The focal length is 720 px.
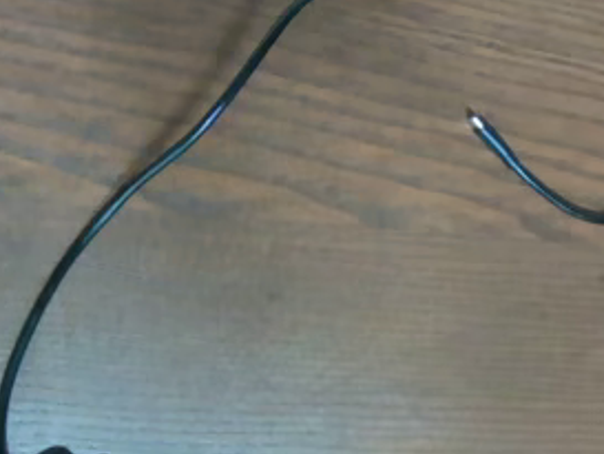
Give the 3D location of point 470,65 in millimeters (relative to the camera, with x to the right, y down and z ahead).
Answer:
(81, -78, 341)

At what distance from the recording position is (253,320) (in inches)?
12.35

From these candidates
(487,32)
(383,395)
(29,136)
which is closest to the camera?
(29,136)

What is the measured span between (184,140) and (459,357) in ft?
0.519

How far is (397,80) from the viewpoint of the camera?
33.4cm

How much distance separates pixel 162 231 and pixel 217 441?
0.092 meters

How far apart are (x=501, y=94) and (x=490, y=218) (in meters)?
0.061

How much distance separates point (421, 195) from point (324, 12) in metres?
0.095

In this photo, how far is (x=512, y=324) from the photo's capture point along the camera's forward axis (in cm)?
33.8

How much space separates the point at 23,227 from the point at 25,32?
0.260 ft

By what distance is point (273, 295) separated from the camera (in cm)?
31.6

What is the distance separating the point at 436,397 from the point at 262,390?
0.267 ft

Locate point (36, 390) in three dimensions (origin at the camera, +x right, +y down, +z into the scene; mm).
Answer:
(-105, 65, 295)

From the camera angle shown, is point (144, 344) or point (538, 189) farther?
point (538, 189)

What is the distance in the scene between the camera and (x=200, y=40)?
1.038 ft

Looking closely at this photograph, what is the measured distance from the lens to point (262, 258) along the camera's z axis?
316 mm

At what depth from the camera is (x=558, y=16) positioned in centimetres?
35.3

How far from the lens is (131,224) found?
30.6 cm

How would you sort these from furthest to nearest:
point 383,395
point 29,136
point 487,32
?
point 487,32, point 383,395, point 29,136

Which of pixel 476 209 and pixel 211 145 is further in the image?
pixel 476 209

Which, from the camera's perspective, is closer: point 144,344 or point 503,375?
point 144,344

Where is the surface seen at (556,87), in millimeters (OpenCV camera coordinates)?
(127, -70, 350)

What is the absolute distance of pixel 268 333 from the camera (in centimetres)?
31.5
